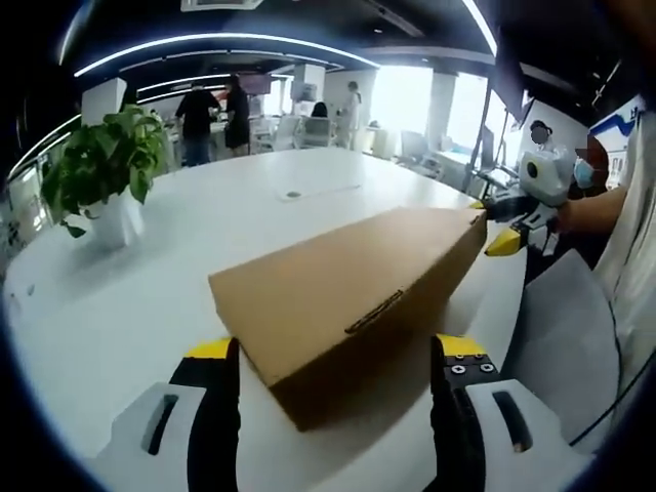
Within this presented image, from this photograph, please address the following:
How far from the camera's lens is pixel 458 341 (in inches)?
3.66

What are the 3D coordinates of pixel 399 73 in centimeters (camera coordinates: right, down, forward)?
(160.1, -430.7, 402.1)

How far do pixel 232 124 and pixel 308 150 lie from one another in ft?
5.755

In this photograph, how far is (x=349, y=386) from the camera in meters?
0.194

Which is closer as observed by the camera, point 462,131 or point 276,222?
point 276,222

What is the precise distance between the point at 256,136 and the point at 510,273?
4.657 m

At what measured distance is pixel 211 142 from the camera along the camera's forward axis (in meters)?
2.381

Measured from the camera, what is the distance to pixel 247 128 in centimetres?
231.2

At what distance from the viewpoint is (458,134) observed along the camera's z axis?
12.332 feet

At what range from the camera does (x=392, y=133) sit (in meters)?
4.356

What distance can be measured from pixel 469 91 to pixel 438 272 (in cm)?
531.0

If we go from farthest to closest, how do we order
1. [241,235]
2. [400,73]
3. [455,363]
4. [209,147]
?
[400,73]
[209,147]
[241,235]
[455,363]

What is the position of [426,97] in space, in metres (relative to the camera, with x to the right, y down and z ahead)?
(2.136, -3.429, 3.892)

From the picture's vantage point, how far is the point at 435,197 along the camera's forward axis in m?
0.723

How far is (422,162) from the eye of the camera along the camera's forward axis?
111.32 inches

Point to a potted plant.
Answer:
(103, 170)

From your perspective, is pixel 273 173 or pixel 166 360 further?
pixel 273 173

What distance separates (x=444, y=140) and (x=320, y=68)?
4408 mm
